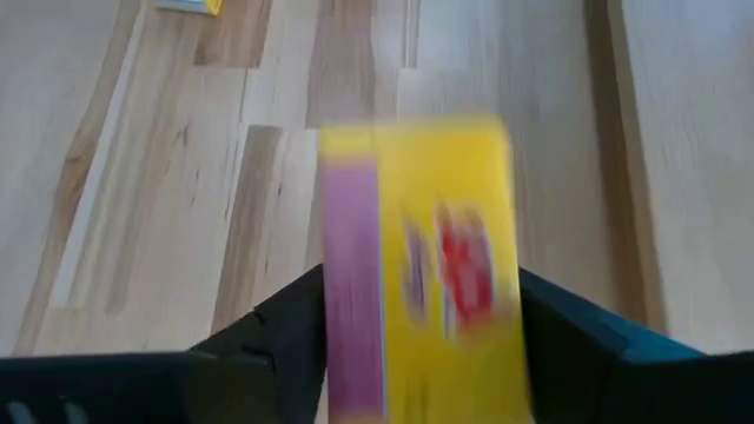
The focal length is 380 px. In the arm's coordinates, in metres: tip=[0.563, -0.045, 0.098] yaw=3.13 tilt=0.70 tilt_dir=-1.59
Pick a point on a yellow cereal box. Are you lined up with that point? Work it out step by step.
Yellow cereal box: at (418, 259)
Where the gripper would land if lowered vertically: (420, 276)
Gap right in the picture ≈ -0.003 m
Gap up in the picture ≈ -0.002 m
Picture right, in the arm's axes = (cos(yaw), sin(yaw)) = (cos(3.13), sin(3.13)) = (-1.000, 0.012)
Picture up, in the arm's axes = (-sin(yaw), cos(yaw)) = (-0.012, -1.000)
Move = gap right × picture right + gap up × picture up = -0.003 × (-1.000, 0.012) + (-0.002) × (-0.012, -1.000) = (0.003, 0.002) m
Target = tip + move = (0.563, -0.045) + (0.003, 0.002) = (0.566, -0.043) m
Distance to move = √(0.003² + 0.002²) = 0.004 m
Lined up (within 0.02 m)? 0.004 < 0.02, so yes
